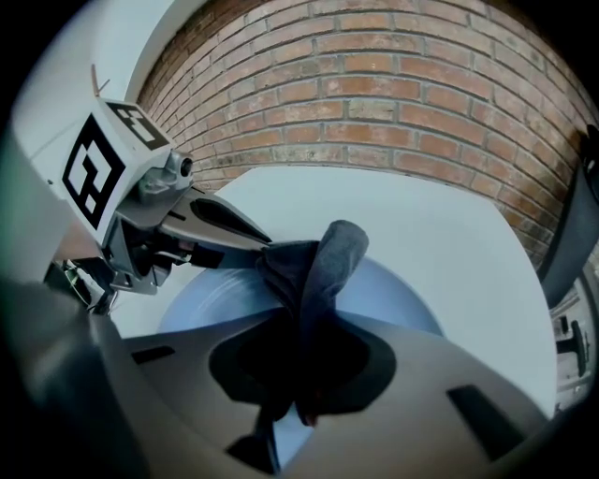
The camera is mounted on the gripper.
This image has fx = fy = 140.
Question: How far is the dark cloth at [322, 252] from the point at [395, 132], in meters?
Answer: 0.374 metres

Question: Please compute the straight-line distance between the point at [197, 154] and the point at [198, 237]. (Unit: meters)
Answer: 0.781 metres

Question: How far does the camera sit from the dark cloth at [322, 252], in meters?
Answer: 0.098 metres

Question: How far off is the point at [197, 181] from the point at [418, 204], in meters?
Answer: 1.025 metres

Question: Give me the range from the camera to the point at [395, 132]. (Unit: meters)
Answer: 0.256 metres

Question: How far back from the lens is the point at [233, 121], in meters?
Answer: 0.380 metres

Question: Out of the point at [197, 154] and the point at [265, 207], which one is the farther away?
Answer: the point at [197, 154]

